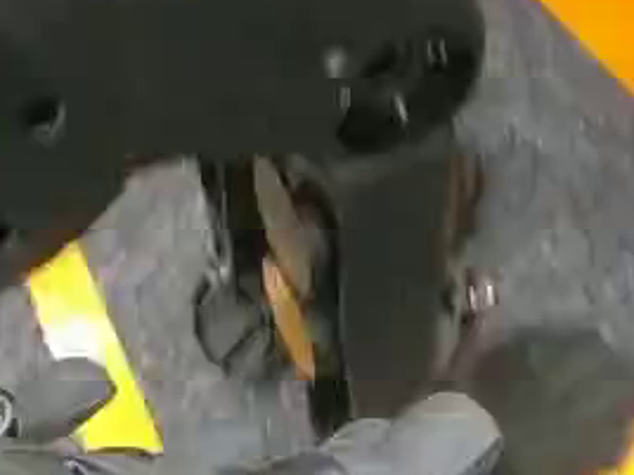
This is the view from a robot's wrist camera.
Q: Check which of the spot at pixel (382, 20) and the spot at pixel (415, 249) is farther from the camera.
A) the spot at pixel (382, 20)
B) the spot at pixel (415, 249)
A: B) the spot at pixel (415, 249)
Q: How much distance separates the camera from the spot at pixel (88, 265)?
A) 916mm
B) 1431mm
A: A) 916mm
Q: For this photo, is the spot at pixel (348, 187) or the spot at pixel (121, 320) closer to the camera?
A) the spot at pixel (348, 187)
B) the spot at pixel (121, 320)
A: A) the spot at pixel (348, 187)
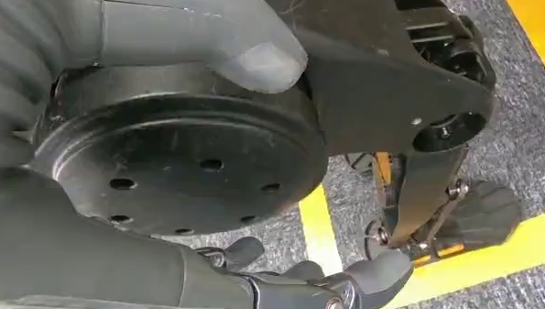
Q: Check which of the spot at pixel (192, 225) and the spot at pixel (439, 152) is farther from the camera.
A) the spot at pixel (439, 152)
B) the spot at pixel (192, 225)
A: A) the spot at pixel (439, 152)
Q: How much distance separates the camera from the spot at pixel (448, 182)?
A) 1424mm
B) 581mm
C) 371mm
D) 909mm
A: C) 371mm
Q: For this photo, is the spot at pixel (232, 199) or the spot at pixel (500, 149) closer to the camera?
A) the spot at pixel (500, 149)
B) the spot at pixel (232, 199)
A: B) the spot at pixel (232, 199)
